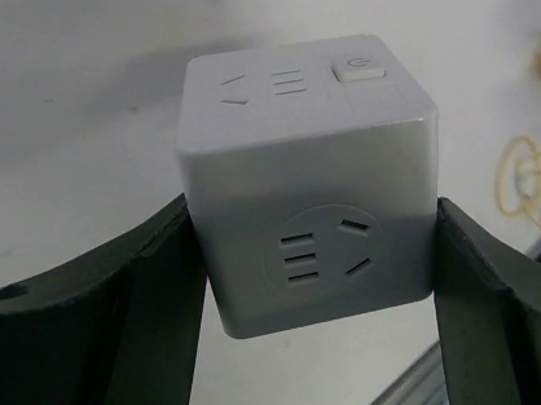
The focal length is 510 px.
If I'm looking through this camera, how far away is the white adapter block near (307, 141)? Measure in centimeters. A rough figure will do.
Roughly 11 cm

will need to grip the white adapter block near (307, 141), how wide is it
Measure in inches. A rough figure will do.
Roughly 2 in

